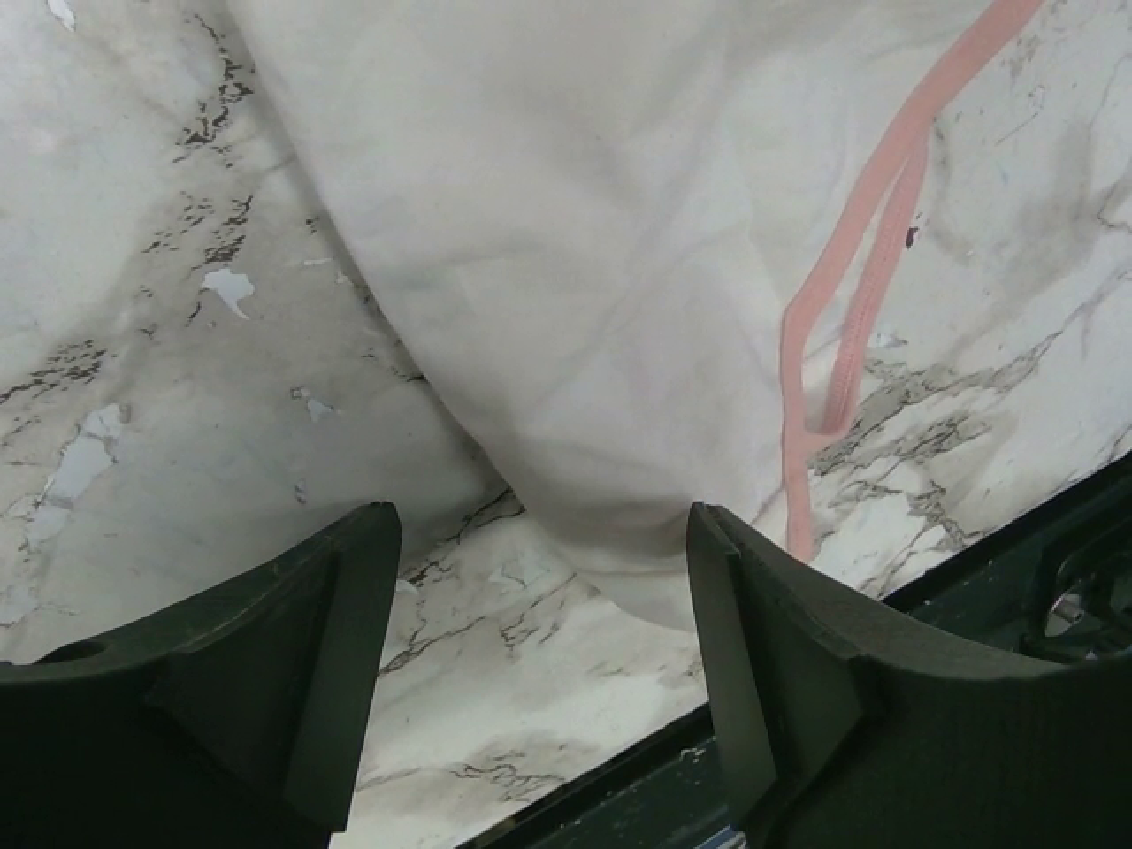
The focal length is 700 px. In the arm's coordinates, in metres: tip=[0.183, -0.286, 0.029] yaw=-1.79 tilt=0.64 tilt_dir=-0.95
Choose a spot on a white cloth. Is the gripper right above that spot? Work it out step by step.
White cloth: at (584, 195)
Spot straight below the gripper: (518, 495)
Error right in the image ≈ 0.011 m
Error up in the image ≈ 0.066 m
Image right, in the arm's axes = (cos(yaw), sin(yaw)) = (cos(-1.79), sin(-1.79)) = (-0.217, -0.976)
Image up, in the arm's axes = (-sin(yaw), cos(yaw)) = (0.976, -0.217)
Move = error right · image right + error up · image up = 0.011 · (-0.217, -0.976) + 0.066 · (0.976, -0.217) = (0.062, -0.025) m
Goal = tip + move = (0.183, -0.286) + (0.062, -0.025) = (0.245, -0.311) m
Length of the move = √(0.062² + (-0.025)²) = 0.067 m
Lined up (within 0.02 m)? 0.067 ≥ 0.02, so no
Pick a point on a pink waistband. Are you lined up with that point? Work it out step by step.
Pink waistband: at (897, 160)
Spot straight below the gripper: (518, 495)
Error right in the image ≈ 0.110 m
Error up in the image ≈ 0.071 m
Image right, in the arm's axes = (cos(yaw), sin(yaw)) = (cos(-1.79), sin(-1.79)) = (-0.217, -0.976)
Image up, in the arm's axes = (-sin(yaw), cos(yaw)) = (0.976, -0.217)
Move = error right · image right + error up · image up = 0.110 · (-0.217, -0.976) + 0.071 · (0.976, -0.217) = (0.045, -0.123) m
Goal = tip + move = (0.183, -0.286) + (0.045, -0.123) = (0.228, -0.409) m
Length of the move = √(0.045² + (-0.123)²) = 0.131 m
Lined up (within 0.02 m)? 0.131 ≥ 0.02, so no
